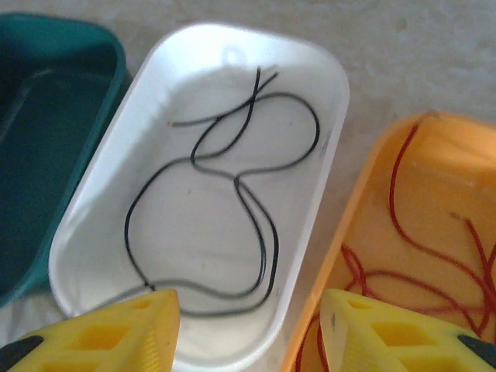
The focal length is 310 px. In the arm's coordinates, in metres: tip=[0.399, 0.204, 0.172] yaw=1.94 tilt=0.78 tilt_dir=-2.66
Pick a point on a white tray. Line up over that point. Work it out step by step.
White tray: at (191, 230)
Going straight down, the gripper lands at: (270, 297)
Offset right in the picture ~ -0.067 m
Offset up in the picture ~ 0.055 m
Picture right, in the arm's axes = (cos(yaw), sin(yaw)) = (cos(1.94), sin(1.94)) = (-0.361, 0.933)
Picture up, in the arm's axes = (-sin(yaw), cos(yaw)) = (-0.933, -0.361)
Move = offset right * picture right + offset up * picture up = -0.067 * (-0.361, 0.933) + 0.055 * (-0.933, -0.361) = (-0.027, -0.082) m
Goal = tip + move = (0.399, 0.204) + (-0.027, -0.082) = (0.372, 0.122) m
Length of the move = sqrt((-0.027)**2 + (-0.082)**2) = 0.086 m
Lined up before moving (within 0.02 m)? 0.086 >= 0.02, so no
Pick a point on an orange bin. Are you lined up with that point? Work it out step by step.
Orange bin: at (445, 186)
Going straight down, the gripper lands at: (270, 297)
Offset right in the picture ~ 0.148 m
Offset up in the picture ~ 0.086 m
Picture right, in the arm's axes = (cos(yaw), sin(yaw)) = (cos(1.94), sin(1.94)) = (-0.361, 0.933)
Picture up, in the arm's axes = (-sin(yaw), cos(yaw)) = (-0.933, -0.361)
Move = offset right * picture right + offset up * picture up = 0.148 * (-0.361, 0.933) + 0.086 * (-0.933, -0.361) = (-0.134, 0.107) m
Goal = tip + move = (0.399, 0.204) + (-0.134, 0.107) = (0.265, 0.311) m
Length of the move = sqrt((-0.134)**2 + 0.107**2) = 0.171 m
Lined up (within 0.02 m)? 0.171 >= 0.02, so no
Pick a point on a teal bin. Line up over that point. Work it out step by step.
Teal bin: at (66, 79)
Going straight down, the gripper lands at: (270, 297)
Offset right in the picture ~ -0.210 m
Offset up in the picture ~ 0.216 m
Picture right, in the arm's axes = (cos(yaw), sin(yaw)) = (cos(1.94), sin(1.94)) = (-0.361, 0.933)
Picture up, in the arm's axes = (-sin(yaw), cos(yaw)) = (-0.933, -0.361)
Move = offset right * picture right + offset up * picture up = -0.210 * (-0.361, 0.933) + 0.216 * (-0.933, -0.361) = (-0.126, -0.274) m
Goal = tip + move = (0.399, 0.204) + (-0.126, -0.274) = (0.273, -0.070) m
Length of the move = sqrt((-0.126)**2 + (-0.274)**2) = 0.302 m
Lined up before moving (within 0.02 m)? 0.302 >= 0.02, so no
